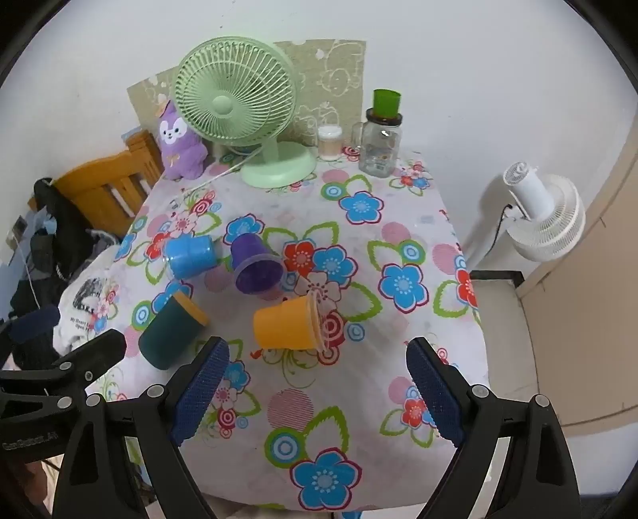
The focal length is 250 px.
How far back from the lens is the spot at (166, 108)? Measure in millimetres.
The spot at (166, 108) sits about 410 millimetres away.

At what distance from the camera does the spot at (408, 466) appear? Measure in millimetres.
It's roughly 223 millimetres from the lens.

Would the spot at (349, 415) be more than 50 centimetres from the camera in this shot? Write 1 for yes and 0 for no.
0

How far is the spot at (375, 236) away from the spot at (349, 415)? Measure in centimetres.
Roughly 28.3 centimetres in a straight line.

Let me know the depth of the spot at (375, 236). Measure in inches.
Looks like 16.0 inches.

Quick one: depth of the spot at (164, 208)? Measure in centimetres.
Estimated at 48.4 centimetres.

